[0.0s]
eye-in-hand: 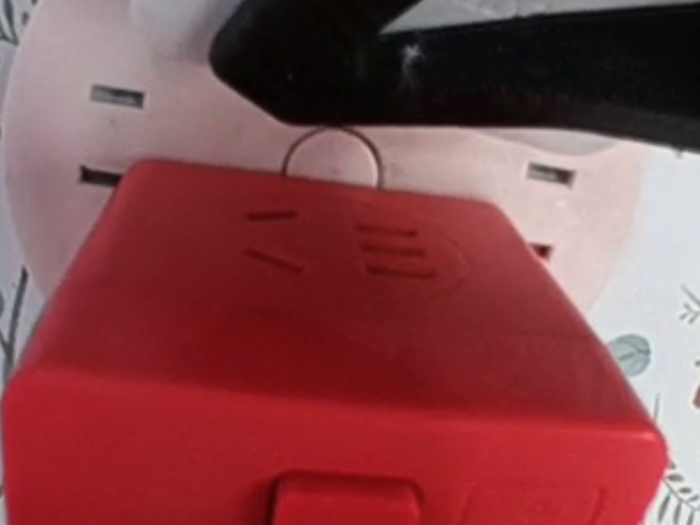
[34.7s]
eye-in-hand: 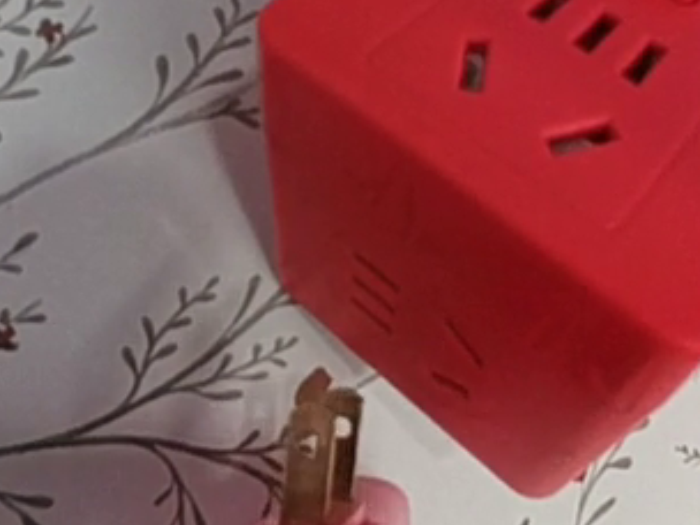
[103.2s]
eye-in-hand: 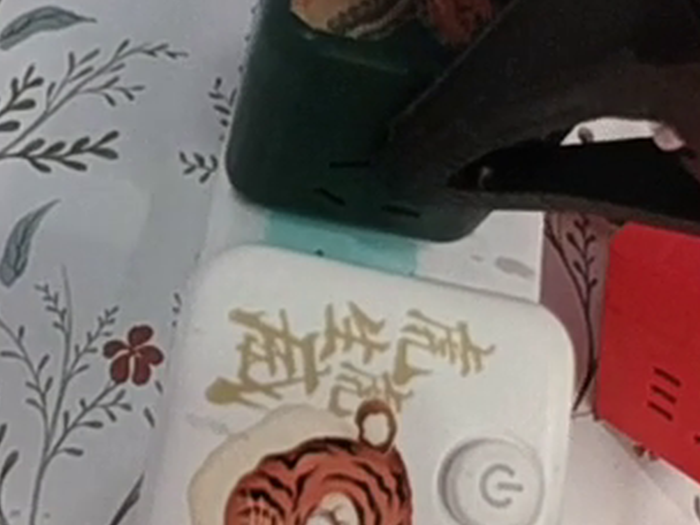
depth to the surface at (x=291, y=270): 102 mm
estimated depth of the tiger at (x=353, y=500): 94 mm
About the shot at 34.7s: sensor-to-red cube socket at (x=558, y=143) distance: 74 mm
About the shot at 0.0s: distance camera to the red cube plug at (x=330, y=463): 63 mm
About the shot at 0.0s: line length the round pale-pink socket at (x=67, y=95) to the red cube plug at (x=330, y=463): 71 mm
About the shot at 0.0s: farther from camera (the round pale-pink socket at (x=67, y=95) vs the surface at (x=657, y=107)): The round pale-pink socket at (x=67, y=95)
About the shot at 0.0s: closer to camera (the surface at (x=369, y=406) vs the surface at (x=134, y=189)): The surface at (x=369, y=406)
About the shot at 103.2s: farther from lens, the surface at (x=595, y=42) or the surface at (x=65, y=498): The surface at (x=65, y=498)
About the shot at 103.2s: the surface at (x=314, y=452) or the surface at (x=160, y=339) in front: The surface at (x=314, y=452)
